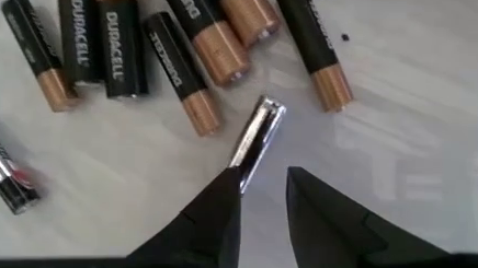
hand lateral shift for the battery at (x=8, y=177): left: 9.1 cm
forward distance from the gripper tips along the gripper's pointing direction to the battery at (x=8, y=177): 1.6 cm
